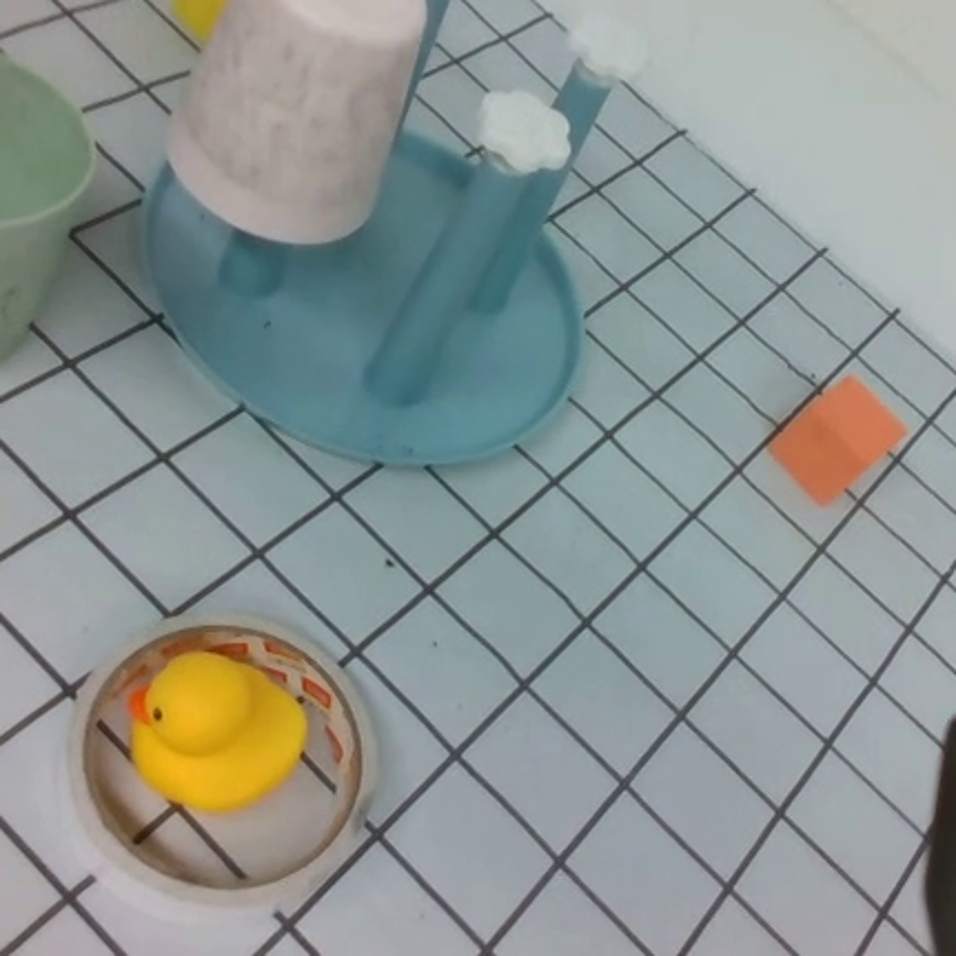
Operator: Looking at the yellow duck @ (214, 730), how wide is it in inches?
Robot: 1.8 in.
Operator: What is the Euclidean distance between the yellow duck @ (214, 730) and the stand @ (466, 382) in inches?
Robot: 8.0 in.
